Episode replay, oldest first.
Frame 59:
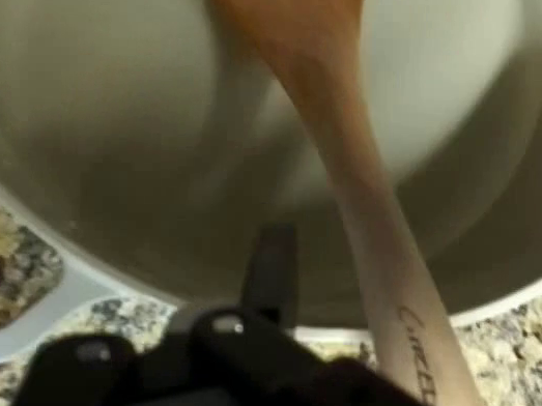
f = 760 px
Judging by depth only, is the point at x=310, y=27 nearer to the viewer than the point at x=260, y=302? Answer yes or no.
No
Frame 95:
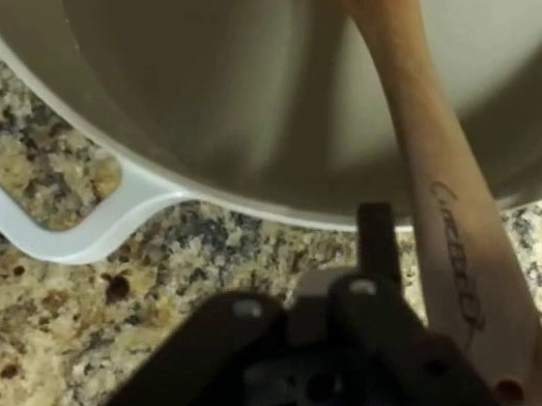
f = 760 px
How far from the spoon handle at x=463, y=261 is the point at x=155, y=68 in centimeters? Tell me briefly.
Best guess: 17.9 centimetres.
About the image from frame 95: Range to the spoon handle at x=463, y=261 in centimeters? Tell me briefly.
The camera is 16.0 centimetres from the spoon handle at x=463, y=261.
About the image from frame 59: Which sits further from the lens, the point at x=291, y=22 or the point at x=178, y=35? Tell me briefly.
Farther: the point at x=178, y=35
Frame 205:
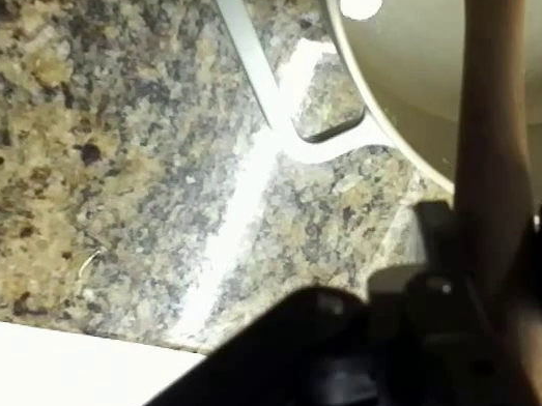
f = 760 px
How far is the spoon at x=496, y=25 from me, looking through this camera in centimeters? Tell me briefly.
Roughly 16.7 centimetres from the viewpoint.
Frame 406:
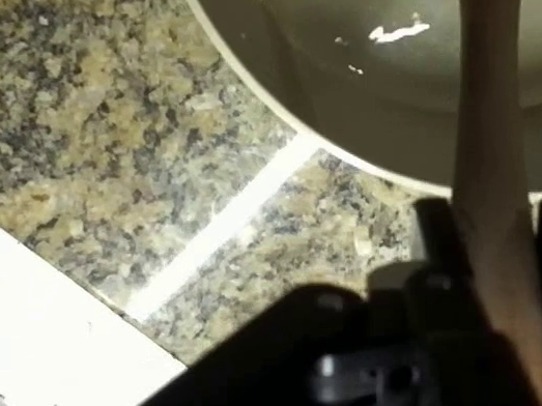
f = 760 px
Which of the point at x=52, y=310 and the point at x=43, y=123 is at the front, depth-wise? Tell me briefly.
The point at x=43, y=123 is nearer.
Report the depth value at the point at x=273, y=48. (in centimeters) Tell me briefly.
Estimated at 29.2 centimetres.
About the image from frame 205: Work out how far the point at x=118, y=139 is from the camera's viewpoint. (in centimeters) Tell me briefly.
The point at x=118, y=139 sits about 35.0 centimetres away.
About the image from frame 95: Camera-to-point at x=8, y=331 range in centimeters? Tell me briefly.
Around 29.5 centimetres.
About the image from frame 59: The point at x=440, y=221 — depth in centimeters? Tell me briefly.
It's 29.9 centimetres away.
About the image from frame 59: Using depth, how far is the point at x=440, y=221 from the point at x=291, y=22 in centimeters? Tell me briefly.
Somewhere around 10.0 centimetres.
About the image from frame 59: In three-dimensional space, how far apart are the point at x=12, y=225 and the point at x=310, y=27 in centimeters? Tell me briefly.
approx 12.6 centimetres
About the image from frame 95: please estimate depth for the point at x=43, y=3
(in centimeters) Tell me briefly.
Around 27.1 centimetres.
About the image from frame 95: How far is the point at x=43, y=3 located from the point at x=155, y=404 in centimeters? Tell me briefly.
I'd say 20.5 centimetres.
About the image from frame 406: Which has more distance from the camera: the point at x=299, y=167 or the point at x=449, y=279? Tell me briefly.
The point at x=299, y=167, by depth.
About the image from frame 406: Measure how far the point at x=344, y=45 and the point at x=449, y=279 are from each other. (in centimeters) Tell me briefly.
It's about 22.5 centimetres.
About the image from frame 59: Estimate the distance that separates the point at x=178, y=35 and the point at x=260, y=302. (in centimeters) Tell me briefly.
That's roughly 19.3 centimetres.
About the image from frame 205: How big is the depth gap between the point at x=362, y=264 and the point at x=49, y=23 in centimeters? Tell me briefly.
The point at x=362, y=264 sits 8.6 centimetres further back.
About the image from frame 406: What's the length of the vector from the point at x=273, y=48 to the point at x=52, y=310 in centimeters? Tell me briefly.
That's roughly 35.8 centimetres.
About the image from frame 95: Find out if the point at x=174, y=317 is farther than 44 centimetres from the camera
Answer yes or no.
No
